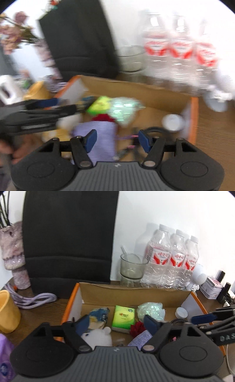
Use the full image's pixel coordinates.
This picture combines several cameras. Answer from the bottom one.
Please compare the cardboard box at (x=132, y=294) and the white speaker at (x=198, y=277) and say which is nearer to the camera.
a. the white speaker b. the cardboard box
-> b
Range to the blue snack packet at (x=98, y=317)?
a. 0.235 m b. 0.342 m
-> a
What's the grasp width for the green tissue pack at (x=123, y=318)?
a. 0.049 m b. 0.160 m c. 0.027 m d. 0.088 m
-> a
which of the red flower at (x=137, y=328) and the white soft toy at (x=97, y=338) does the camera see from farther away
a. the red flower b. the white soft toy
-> a
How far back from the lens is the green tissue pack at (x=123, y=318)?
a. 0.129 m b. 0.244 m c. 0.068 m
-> b
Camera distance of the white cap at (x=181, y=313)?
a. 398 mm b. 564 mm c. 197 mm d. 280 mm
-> d
